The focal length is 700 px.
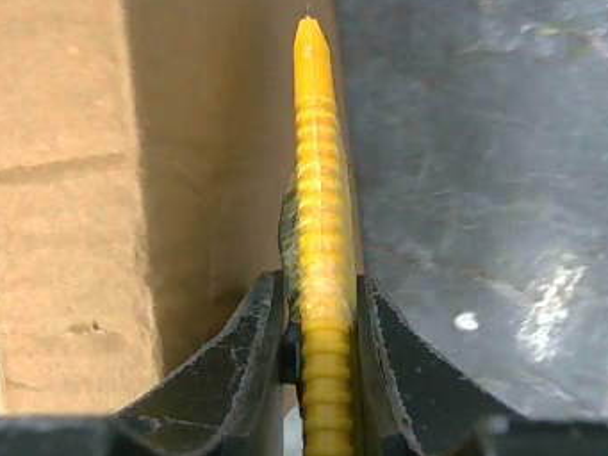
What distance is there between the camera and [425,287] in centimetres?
24.2

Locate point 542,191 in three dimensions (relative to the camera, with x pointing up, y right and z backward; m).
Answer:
(0.012, 0.080, -0.231)

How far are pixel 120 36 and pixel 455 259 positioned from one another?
15.6 cm

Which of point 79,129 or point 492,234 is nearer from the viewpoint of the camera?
point 79,129

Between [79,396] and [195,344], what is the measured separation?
0.069ft

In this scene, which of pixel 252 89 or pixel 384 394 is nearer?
pixel 384 394

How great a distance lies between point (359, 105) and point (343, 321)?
5.59 inches

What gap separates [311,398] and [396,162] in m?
0.146

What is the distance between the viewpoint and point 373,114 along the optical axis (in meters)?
0.242

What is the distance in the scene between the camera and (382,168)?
243mm

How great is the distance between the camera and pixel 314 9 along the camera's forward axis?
0.215 meters

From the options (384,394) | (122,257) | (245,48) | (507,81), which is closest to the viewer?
(384,394)

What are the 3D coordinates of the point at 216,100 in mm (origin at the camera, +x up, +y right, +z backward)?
(26, -18, -143)

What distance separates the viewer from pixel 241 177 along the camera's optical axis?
0.151 m

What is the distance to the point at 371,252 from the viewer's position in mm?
246

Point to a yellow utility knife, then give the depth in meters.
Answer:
(321, 193), 0.126 meters

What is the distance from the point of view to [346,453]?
0.103 metres

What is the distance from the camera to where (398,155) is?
0.241 meters
